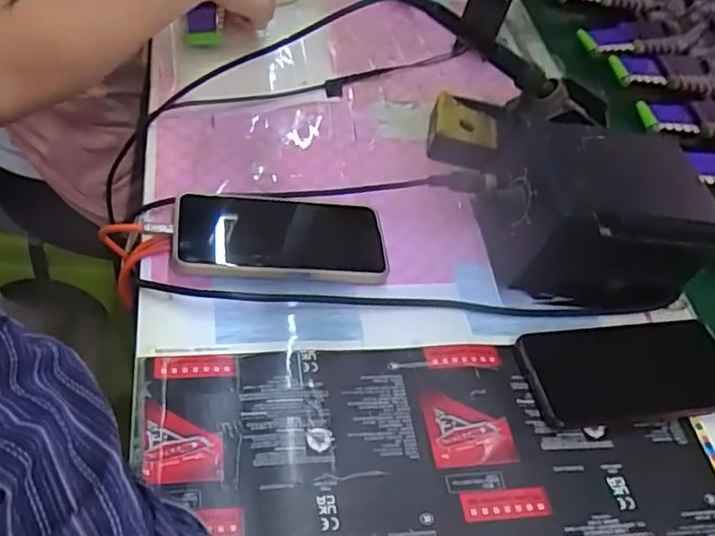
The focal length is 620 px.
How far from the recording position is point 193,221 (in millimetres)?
463

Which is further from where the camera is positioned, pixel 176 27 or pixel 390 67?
pixel 390 67

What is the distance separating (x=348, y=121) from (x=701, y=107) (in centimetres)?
36.5

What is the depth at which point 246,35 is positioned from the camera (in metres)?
0.63

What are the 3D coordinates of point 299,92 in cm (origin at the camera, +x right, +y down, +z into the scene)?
(-5.9, -16.9, 60.5)

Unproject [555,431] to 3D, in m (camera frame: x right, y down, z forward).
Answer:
(0.133, 0.113, 0.432)

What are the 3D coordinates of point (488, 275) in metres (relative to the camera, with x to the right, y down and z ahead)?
(0.102, 0.007, 0.507)

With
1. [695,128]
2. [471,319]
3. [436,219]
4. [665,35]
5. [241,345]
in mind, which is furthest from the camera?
[665,35]

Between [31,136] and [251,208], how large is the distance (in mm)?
321

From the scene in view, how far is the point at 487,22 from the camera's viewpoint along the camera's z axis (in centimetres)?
67.8

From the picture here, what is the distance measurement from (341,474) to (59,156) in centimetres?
49.2

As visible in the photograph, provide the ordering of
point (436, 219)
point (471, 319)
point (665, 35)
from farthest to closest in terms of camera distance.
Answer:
point (665, 35), point (436, 219), point (471, 319)

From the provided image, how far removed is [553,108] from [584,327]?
188 mm

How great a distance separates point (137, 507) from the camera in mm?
280

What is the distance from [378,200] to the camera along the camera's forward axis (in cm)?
52.5

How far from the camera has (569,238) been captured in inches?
17.84

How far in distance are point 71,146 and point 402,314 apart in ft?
1.41

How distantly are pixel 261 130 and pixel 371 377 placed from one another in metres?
0.26

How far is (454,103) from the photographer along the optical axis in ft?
2.00

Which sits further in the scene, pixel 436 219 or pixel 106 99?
pixel 106 99

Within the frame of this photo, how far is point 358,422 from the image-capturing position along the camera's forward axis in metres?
0.41

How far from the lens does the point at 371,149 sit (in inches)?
22.91

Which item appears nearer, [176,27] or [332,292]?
[332,292]
